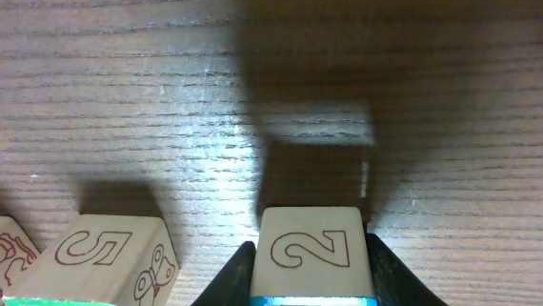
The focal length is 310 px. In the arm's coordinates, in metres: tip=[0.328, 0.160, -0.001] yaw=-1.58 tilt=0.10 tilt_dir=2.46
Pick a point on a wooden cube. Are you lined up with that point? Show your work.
Wooden cube: pixel (100, 277)
Spot straight below the gripper: (303, 239)
Offset right in the image: about -0.053 m
Offset up in the image: about 0.007 m (measured in the arm's xy plane; from this camera angle, the point appears below the landing spot)
Image right, in the arm's axes = (cos(yaw), sin(yaw)) = (cos(-1.58), sin(-1.58)) = (-0.009, -1.000)
Image up, in the arm's axes = (-sin(yaw), cos(yaw)) = (1.000, -0.009)
Move = offset right * image right + offset up * image up = -0.053 * (-0.009, -1.000) + 0.007 * (1.000, -0.009) = (0.007, 0.053) m
New position = tip + move = (0.328, 0.160) + (0.007, 0.053) = (0.335, 0.213) m
Distance to move = sqrt(0.007^2 + 0.053^2) = 0.053 m
Lined up (within 0.02 m)? 0.053 >= 0.02, so no
